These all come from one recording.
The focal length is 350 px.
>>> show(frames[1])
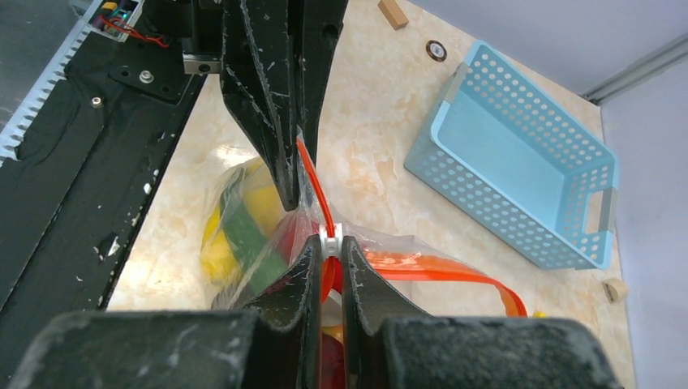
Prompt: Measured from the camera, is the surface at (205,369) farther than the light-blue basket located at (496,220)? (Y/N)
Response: N

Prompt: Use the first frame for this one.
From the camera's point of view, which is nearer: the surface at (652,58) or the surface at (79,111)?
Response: The surface at (79,111)

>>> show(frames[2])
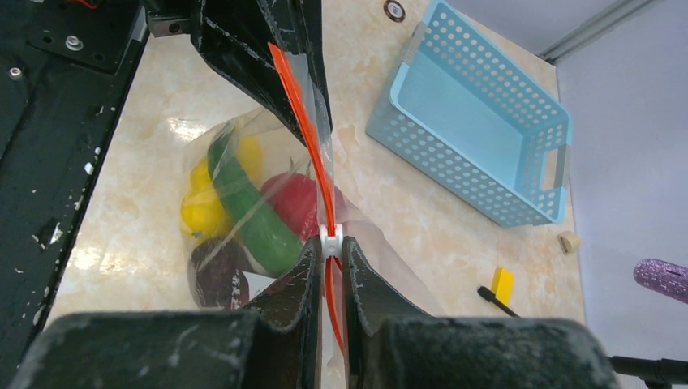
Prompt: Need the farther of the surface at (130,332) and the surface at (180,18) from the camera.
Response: The surface at (180,18)

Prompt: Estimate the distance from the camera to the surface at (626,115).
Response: 61.6 cm

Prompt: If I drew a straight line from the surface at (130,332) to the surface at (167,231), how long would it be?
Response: 33.4 cm

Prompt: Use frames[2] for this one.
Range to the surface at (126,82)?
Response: 34.9 cm

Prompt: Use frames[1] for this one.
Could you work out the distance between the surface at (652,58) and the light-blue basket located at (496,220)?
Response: 52.0 cm

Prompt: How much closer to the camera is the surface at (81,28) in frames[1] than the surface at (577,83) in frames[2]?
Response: 34.9 cm

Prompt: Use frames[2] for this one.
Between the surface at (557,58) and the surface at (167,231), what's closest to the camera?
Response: The surface at (167,231)

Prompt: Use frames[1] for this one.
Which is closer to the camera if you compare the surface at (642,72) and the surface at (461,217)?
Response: The surface at (461,217)

